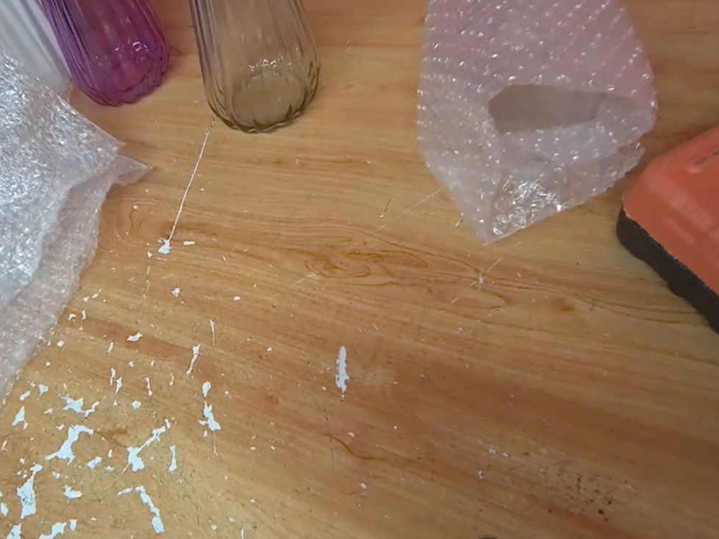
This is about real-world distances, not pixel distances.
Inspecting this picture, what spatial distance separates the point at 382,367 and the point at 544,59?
0.174 metres

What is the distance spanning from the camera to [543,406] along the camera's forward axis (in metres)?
0.305

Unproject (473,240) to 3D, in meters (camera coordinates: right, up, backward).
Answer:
(0.071, 0.018, -0.363)

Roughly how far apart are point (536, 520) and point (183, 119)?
0.406 m

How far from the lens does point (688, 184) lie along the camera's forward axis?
0.308 metres

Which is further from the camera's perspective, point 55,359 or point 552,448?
point 55,359

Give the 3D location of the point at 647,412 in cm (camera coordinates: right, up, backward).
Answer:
(14.4, -7.1, -30.3)

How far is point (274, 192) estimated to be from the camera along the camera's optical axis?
401 mm

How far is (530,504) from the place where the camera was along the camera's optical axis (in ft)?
0.914

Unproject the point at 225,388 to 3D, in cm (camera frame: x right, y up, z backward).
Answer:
(-9.0, -7.4, -31.5)

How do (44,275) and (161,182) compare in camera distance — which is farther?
(161,182)

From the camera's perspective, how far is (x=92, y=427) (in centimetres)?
30.3

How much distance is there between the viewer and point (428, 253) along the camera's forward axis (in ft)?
1.184

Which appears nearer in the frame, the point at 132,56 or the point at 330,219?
the point at 330,219

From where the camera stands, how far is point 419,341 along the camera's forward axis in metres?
0.327

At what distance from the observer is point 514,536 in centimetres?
27.1

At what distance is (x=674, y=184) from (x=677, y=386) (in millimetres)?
100

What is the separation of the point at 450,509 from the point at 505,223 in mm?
160

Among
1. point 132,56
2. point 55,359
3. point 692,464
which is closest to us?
point 692,464

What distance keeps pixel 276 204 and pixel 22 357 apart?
23.0cm

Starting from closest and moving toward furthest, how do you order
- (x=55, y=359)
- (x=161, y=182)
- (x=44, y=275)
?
(x=55, y=359) → (x=44, y=275) → (x=161, y=182)

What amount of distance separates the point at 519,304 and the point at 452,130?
10.8 cm

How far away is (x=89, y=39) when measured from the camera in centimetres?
43.4
